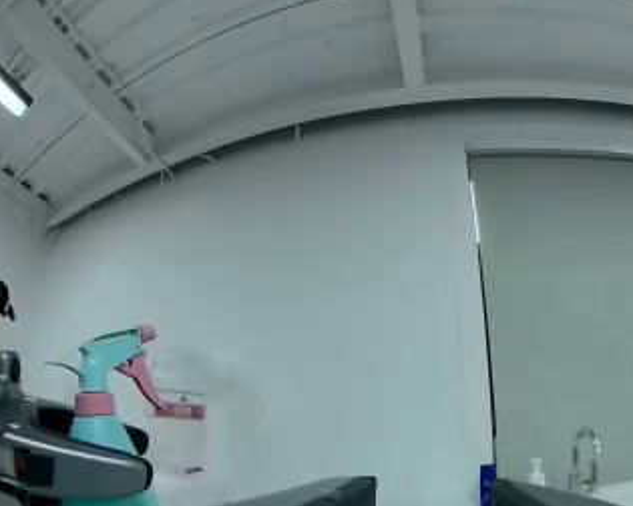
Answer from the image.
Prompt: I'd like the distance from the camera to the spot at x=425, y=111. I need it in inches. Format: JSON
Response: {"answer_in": 65.7}

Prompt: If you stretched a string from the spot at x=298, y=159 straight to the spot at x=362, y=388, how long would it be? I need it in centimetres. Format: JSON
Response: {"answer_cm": 130.5}

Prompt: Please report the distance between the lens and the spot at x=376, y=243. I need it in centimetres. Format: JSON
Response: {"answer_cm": 126.5}

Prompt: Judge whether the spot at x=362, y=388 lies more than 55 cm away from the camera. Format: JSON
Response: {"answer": true}

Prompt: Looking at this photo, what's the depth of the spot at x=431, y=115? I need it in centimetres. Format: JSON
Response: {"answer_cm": 162.8}

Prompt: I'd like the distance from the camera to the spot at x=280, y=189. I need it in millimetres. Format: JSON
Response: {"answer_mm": 1703}

